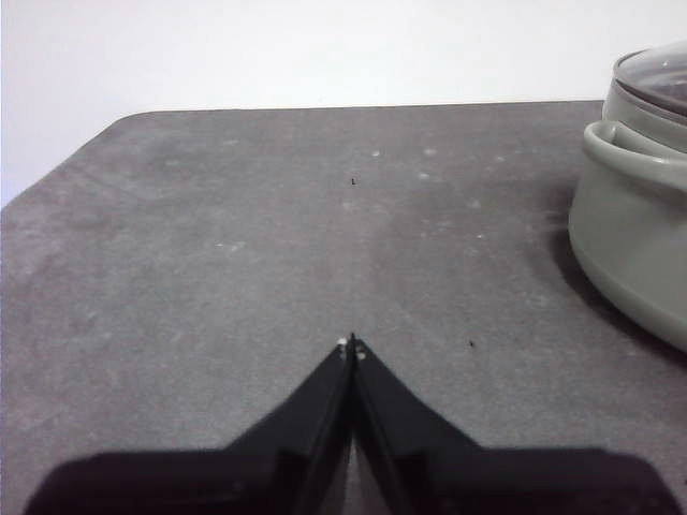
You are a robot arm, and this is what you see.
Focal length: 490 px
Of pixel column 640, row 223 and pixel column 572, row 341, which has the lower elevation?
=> pixel column 572, row 341
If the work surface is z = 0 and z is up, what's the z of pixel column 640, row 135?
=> about 11.9 centimetres
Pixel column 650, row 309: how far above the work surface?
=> about 3.2 centimetres
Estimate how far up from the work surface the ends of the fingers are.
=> about 11.7 centimetres
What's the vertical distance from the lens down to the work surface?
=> about 21.2 centimetres
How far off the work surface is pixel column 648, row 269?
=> about 5.4 centimetres
